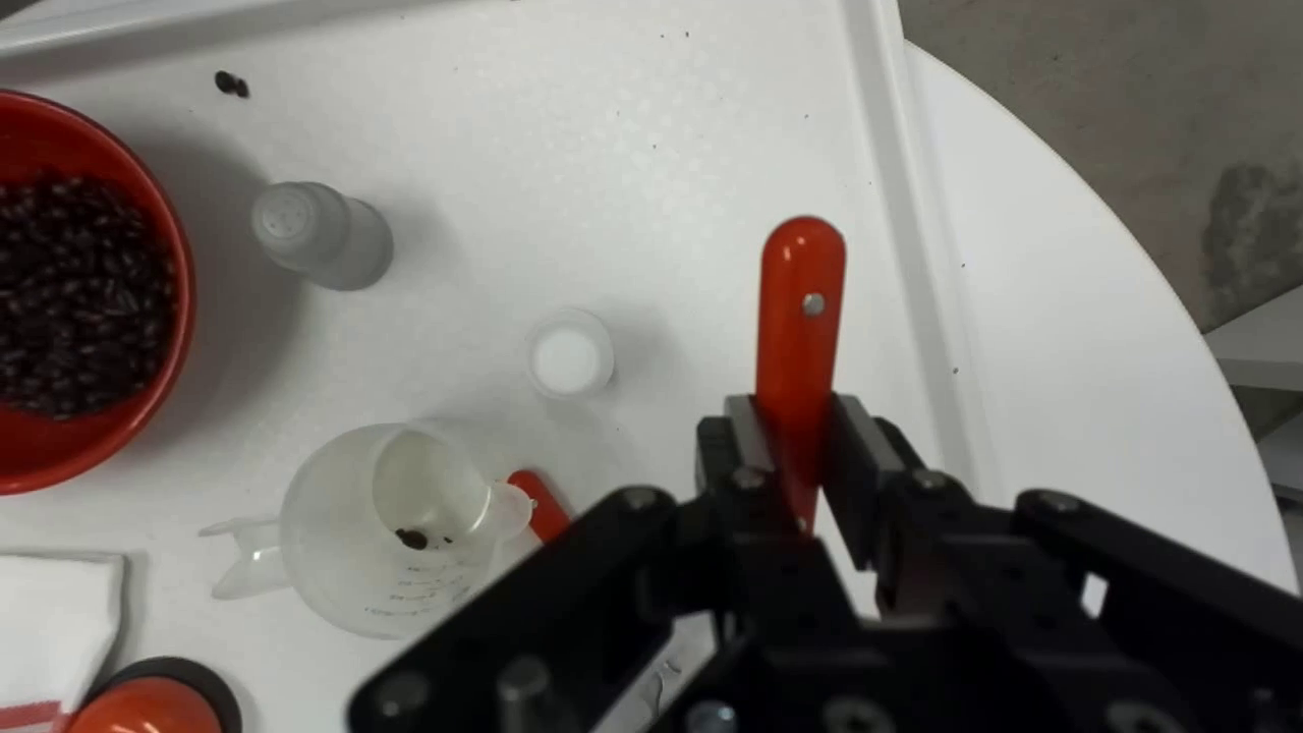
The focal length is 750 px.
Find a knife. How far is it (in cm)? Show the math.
Position in the image: (801, 336)
Edge pixels: (756, 368), (833, 374)
Size in the image = sqrt((833 - 756)**2 + (374 - 368)**2) = 77 px
Actual size ~ 1.7 cm
Depth = focal length * actual size / size in the image = 750 * 1.7 / 77 = 16.6 cm
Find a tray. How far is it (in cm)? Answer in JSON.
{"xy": [632, 153], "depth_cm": 37.2}
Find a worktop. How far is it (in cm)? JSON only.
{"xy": [1069, 407], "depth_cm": 40.3}
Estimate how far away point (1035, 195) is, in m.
0.397
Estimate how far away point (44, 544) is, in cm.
35.5
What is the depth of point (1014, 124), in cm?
39.4
